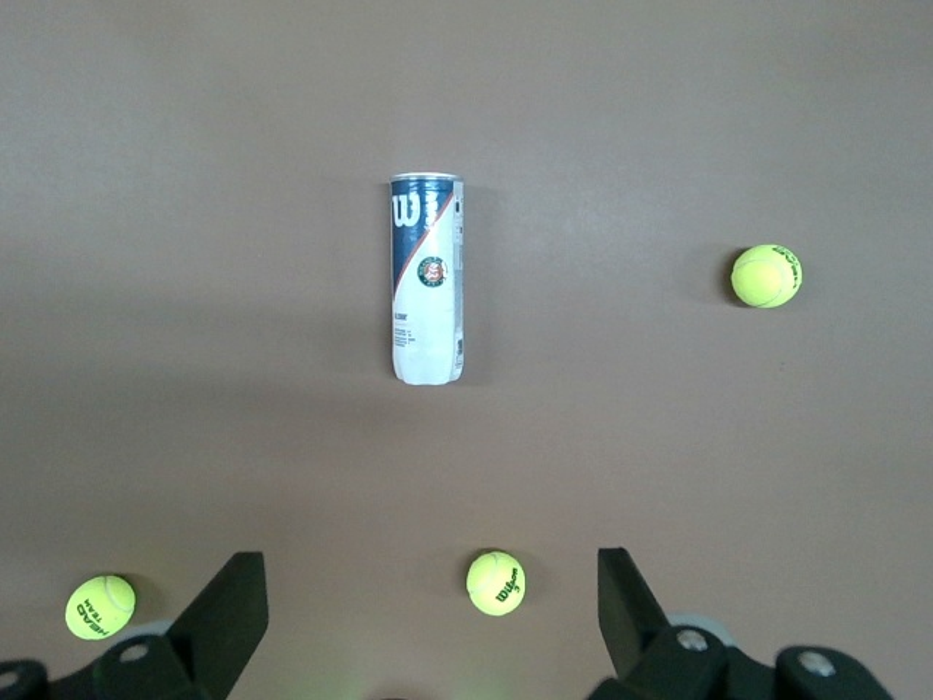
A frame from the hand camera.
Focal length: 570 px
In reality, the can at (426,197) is 7.0 centimetres wide.
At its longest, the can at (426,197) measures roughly 20.8 centimetres.
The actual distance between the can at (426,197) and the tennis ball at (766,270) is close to 35.2 centimetres.
